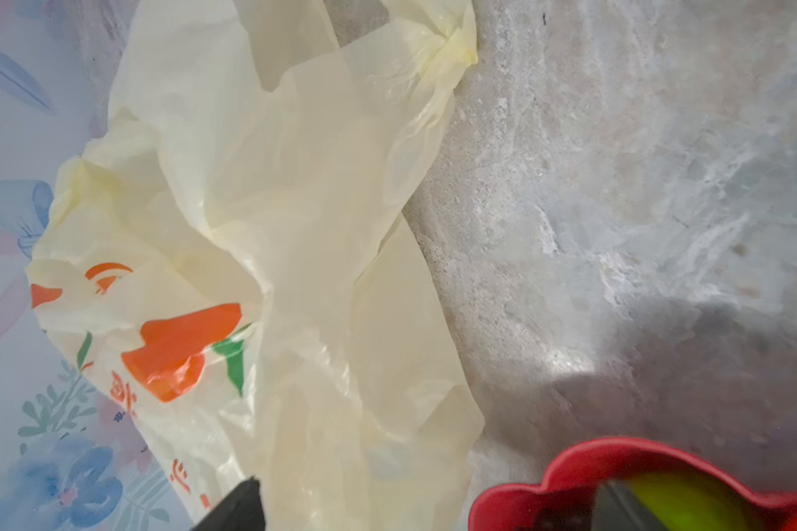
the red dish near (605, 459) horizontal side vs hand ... right
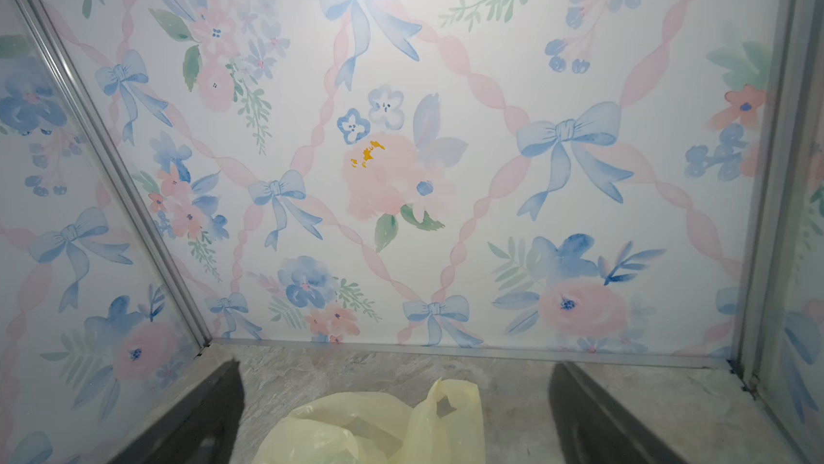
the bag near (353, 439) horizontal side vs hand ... left
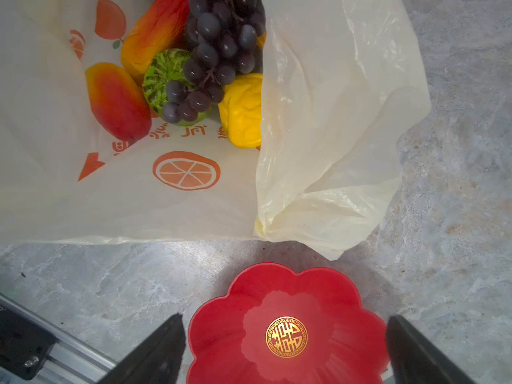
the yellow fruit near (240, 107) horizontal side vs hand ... left
